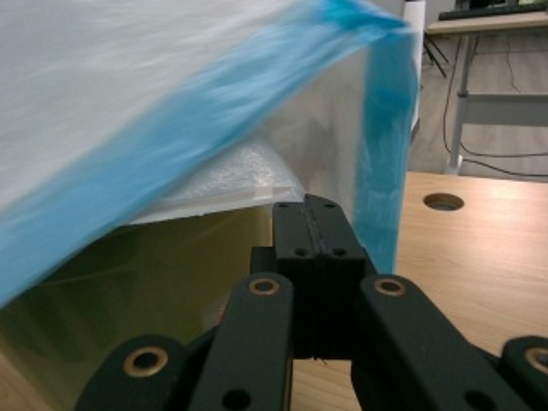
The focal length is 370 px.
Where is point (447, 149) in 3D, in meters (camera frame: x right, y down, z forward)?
(0.933, -0.299, 2.000)

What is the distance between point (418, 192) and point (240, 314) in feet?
1.641

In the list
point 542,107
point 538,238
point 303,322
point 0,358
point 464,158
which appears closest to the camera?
point 303,322

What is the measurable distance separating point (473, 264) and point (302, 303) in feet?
1.167

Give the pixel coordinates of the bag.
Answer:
(81, 110)

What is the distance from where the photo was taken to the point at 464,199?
48.9 cm

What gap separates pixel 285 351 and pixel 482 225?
0.450m

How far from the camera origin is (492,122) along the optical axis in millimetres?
1700

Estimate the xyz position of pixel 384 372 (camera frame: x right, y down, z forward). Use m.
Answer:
(0.019, 0.029, 0.064)

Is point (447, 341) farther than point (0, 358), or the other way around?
point (0, 358)

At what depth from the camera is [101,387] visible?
49 millimetres

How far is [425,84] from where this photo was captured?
3.418 meters

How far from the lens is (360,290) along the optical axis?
0.233ft

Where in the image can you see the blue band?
(209, 120)

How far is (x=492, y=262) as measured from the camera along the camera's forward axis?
1.233 ft

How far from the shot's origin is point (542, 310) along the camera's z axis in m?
0.315

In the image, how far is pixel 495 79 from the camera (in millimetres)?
3217

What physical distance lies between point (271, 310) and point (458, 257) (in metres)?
0.379

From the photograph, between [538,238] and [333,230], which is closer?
[333,230]
